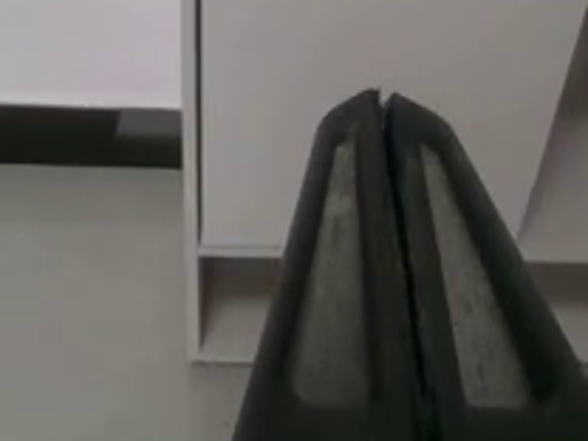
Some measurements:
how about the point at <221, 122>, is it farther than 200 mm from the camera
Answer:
yes
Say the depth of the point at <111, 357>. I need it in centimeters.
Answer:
about 62.5 cm
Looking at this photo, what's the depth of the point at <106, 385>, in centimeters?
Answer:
about 60.9 cm
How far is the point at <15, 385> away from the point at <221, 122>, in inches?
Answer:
about 9.6 in
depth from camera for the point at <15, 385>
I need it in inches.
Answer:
about 23.8 in
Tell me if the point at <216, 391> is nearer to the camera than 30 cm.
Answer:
no
